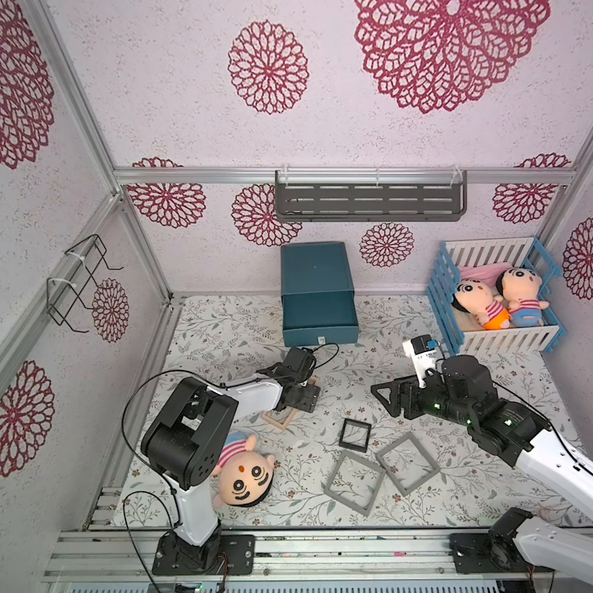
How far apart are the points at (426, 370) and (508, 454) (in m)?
0.18
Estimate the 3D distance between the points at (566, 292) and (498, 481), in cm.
56.3
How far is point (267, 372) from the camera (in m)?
0.74
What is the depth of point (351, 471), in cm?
86.9
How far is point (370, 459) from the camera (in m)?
0.89
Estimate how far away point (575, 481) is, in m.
0.47
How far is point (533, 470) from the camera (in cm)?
50.9
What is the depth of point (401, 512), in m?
0.81
